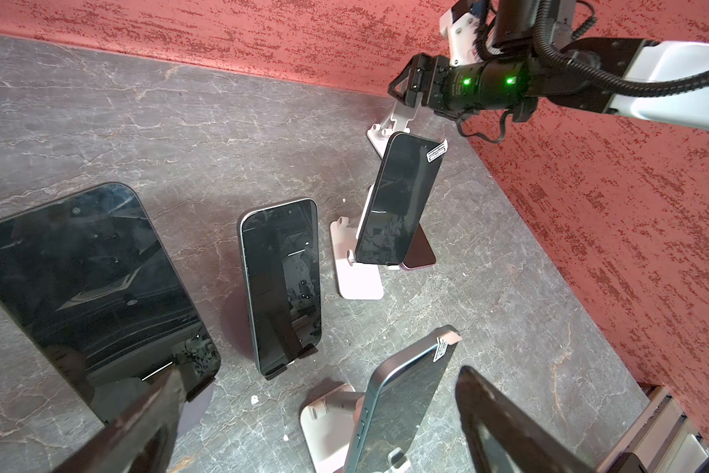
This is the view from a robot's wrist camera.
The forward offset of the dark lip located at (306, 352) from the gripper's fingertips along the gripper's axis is 12.8 centimeters.
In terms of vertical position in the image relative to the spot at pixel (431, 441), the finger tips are further up.
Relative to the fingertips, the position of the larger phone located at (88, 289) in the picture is higher.
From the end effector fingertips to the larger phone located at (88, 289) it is 13.8 centimeters.
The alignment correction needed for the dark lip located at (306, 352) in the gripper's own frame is 1.3 centimeters to the left and 13.9 centimeters down.
